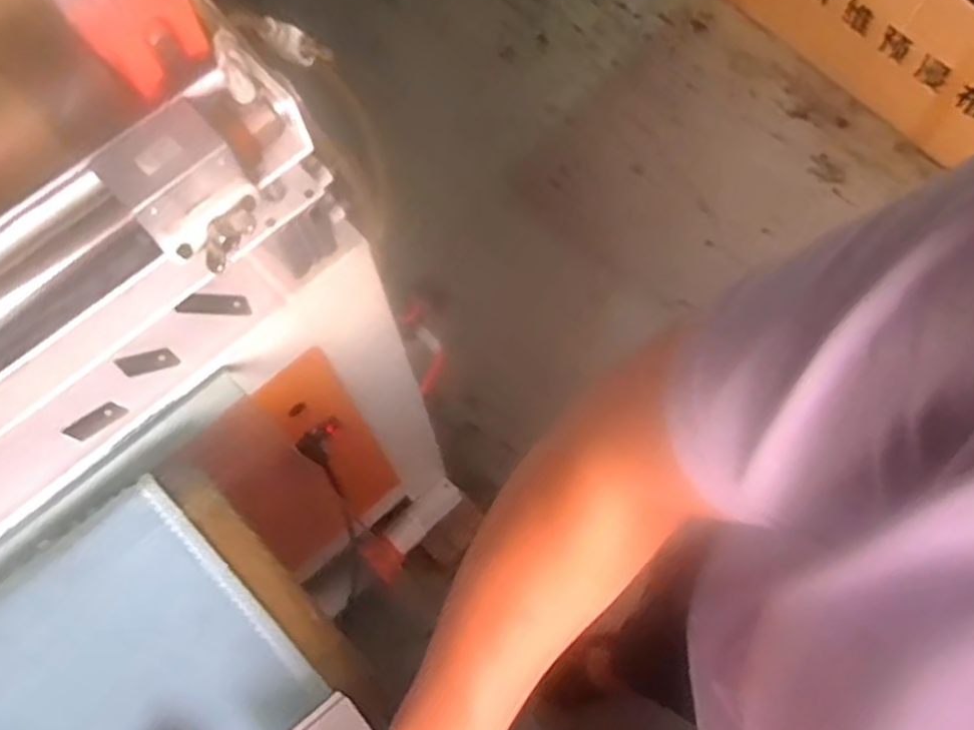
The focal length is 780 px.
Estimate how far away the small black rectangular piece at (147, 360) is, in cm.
62.7
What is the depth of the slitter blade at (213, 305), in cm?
63.9
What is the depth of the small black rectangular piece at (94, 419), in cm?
61.2
